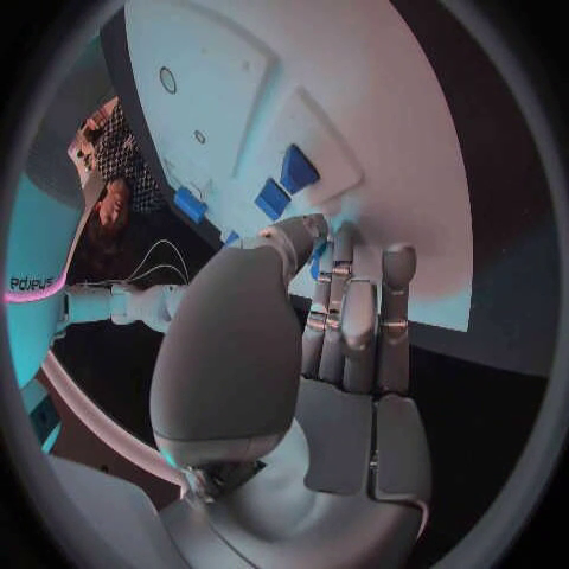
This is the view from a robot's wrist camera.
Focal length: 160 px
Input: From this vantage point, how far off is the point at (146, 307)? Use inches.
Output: 14.9 inches
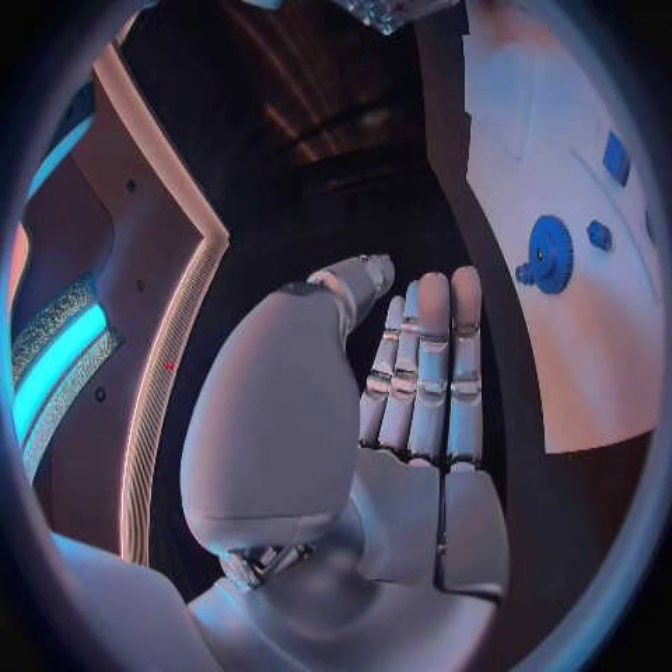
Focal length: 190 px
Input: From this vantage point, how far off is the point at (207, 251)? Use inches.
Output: 45.3 inches
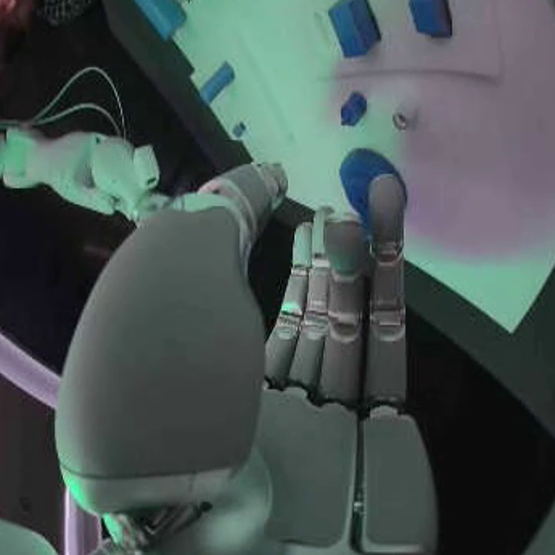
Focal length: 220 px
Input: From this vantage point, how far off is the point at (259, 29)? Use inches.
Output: 5.0 inches
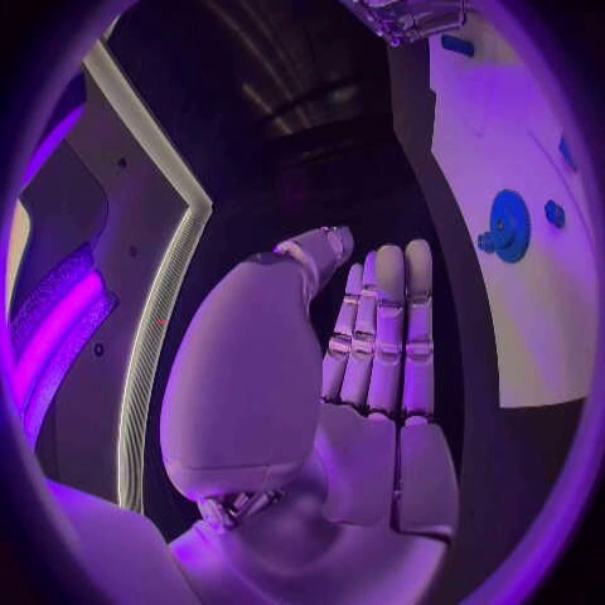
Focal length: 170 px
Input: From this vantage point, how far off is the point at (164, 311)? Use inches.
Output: 39.8 inches
